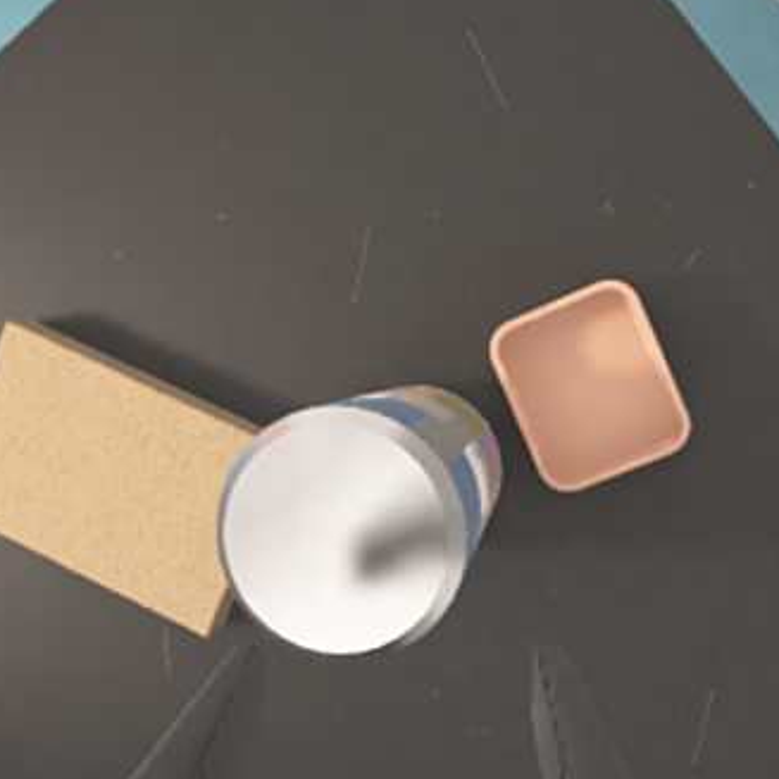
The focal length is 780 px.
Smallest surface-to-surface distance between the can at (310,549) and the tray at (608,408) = 1.2 cm
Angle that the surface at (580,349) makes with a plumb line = 90 deg
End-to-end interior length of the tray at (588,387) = 6.2 cm
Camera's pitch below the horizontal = 77 deg
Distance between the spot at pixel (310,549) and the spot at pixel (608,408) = 14.7 cm
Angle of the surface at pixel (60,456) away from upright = 90 deg
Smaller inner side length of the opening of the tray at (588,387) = 5.2 cm
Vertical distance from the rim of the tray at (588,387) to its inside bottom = 1.5 cm
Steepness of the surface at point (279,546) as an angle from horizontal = 0 deg
